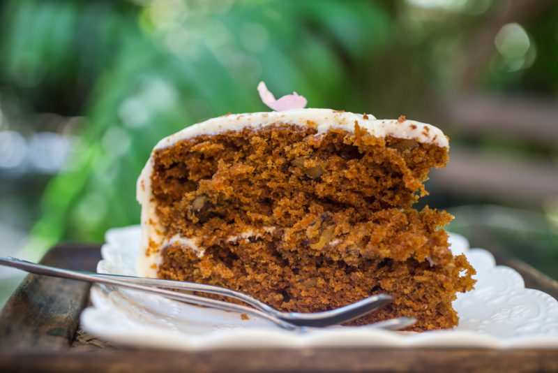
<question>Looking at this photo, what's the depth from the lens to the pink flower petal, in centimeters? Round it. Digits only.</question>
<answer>21</answer>
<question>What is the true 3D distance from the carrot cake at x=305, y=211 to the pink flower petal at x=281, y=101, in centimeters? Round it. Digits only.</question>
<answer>4</answer>
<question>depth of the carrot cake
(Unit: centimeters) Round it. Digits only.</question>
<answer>21</answer>
